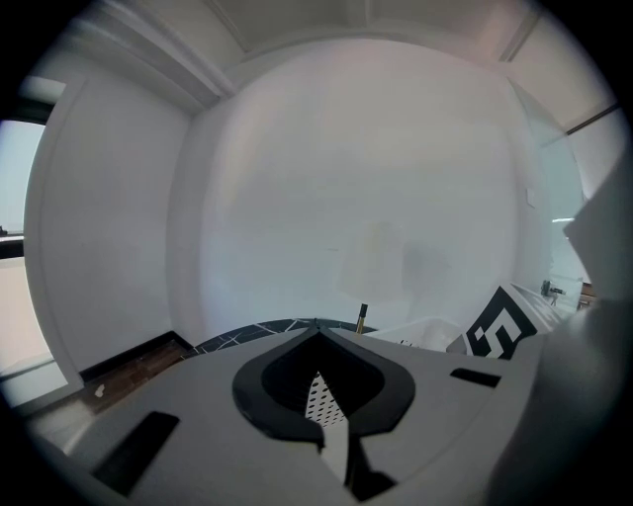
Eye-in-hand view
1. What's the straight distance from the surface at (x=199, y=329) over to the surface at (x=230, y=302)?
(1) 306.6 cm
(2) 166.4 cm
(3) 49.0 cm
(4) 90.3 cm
(3)
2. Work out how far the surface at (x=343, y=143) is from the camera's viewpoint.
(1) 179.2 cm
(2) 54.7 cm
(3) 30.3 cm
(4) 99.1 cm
(2)
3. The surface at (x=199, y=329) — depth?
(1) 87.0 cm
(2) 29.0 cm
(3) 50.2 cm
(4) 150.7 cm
(1)
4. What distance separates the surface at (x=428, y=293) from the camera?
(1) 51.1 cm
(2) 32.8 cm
(1)
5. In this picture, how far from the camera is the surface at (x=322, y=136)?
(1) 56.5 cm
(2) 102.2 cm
(1)
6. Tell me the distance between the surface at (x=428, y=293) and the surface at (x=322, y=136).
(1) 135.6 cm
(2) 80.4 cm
(2)
